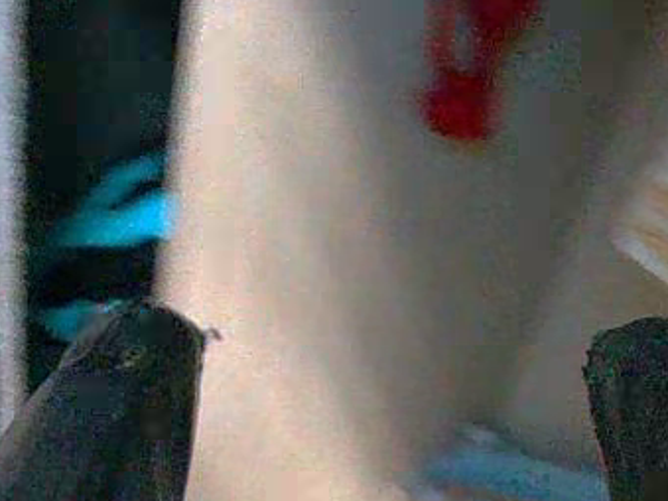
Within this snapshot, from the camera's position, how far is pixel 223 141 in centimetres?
38.3

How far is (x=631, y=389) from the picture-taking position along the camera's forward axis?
0.09 meters

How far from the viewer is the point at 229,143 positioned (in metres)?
0.39

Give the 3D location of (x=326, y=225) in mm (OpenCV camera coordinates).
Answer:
(-4, -13, 450)

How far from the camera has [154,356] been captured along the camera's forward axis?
0.08m

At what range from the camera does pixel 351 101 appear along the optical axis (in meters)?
0.42

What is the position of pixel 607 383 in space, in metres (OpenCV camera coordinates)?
(0.033, 0.016, 0.096)

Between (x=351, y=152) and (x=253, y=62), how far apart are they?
0.08m

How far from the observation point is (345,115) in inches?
16.49

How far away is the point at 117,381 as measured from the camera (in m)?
0.07

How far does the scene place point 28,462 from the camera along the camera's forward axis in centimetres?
6.4

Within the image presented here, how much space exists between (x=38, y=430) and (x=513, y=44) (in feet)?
1.43

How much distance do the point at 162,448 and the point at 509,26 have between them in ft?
1.34

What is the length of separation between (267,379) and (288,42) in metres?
0.21

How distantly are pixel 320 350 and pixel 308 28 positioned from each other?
0.21 meters

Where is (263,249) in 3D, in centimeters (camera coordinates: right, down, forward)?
(-3.8, 0.0, 43.1)

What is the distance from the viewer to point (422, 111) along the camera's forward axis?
45.0 cm
